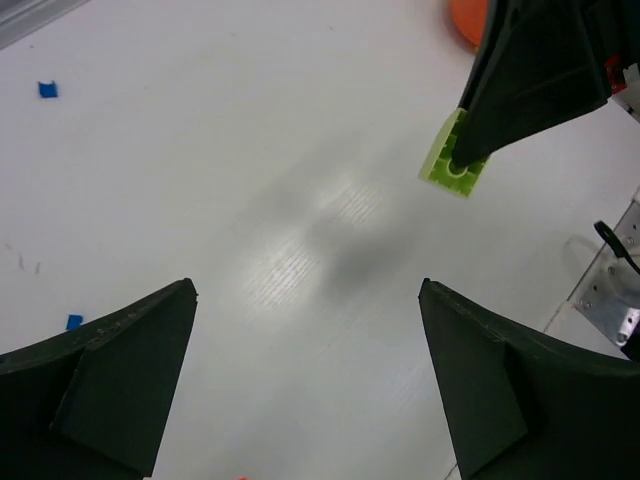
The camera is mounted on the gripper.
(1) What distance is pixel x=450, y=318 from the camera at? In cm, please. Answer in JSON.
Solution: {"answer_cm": 11.5}
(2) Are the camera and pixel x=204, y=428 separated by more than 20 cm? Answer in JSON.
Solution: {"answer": true}
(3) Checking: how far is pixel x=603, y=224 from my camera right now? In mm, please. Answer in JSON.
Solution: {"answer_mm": 500}
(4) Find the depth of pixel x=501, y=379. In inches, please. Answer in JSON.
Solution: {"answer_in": 3.2}
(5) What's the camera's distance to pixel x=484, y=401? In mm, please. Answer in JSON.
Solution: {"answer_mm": 92}
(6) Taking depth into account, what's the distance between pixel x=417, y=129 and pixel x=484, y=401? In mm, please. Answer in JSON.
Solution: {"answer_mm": 482}
